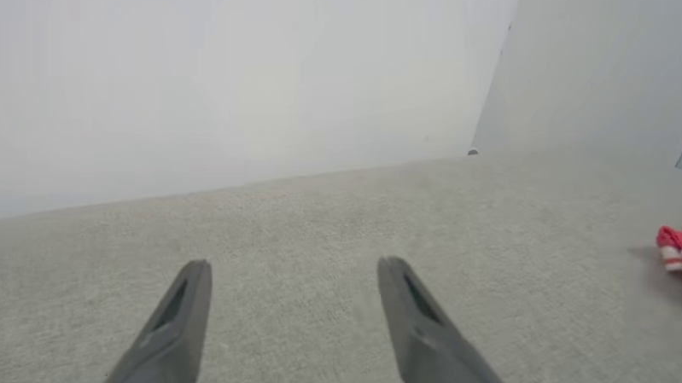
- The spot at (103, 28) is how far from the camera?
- The depth is 398 millimetres.
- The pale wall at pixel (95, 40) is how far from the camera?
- The depth is 398 millimetres.
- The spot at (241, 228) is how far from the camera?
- The depth is 288 millimetres.
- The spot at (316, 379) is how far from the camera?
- The depth is 188 millimetres.
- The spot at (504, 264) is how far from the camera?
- The depth is 282 millimetres.
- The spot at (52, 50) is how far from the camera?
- The depth is 380 millimetres.
